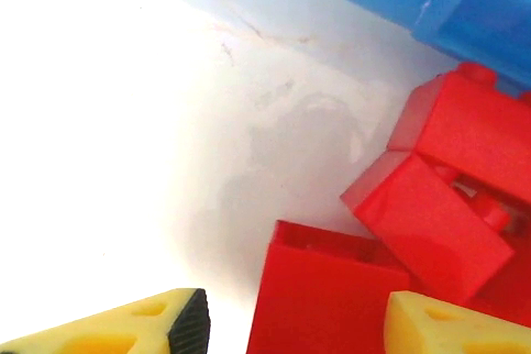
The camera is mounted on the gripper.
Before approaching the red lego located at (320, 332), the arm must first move 5 mm to the right and 4 mm down.
